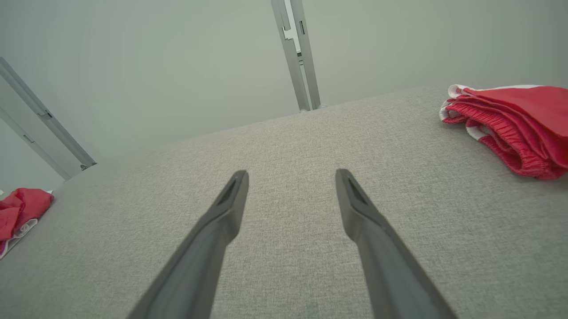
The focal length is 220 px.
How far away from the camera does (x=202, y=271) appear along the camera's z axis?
0.06 metres

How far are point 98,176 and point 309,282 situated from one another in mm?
533

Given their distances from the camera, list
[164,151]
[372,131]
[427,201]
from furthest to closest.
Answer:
[164,151]
[372,131]
[427,201]

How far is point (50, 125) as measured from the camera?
84.1 centimetres

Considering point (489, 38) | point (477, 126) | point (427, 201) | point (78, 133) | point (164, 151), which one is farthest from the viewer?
point (78, 133)

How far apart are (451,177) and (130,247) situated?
0.37m

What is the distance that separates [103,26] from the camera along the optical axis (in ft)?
2.13

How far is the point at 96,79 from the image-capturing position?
74.6 cm

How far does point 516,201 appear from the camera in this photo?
0.588ft

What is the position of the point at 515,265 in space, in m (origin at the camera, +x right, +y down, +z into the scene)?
(0.164, 0.076, 0.146)

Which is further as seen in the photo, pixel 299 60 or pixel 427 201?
pixel 299 60

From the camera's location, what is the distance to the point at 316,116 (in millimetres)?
419

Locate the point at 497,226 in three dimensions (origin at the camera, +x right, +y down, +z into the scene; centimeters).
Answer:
(17.1, 5.5, 16.8)

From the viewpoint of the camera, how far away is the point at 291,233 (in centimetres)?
21.3

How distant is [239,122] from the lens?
2.681 ft

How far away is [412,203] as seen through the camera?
0.20m

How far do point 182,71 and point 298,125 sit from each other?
1.766 ft

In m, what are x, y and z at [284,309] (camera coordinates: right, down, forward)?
(0.000, 0.118, 0.167)

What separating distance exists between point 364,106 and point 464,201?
0.24m

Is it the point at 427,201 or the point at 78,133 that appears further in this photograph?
the point at 78,133

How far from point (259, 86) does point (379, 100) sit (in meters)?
0.44

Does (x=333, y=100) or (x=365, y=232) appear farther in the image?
(x=333, y=100)

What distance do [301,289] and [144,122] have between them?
0.90m
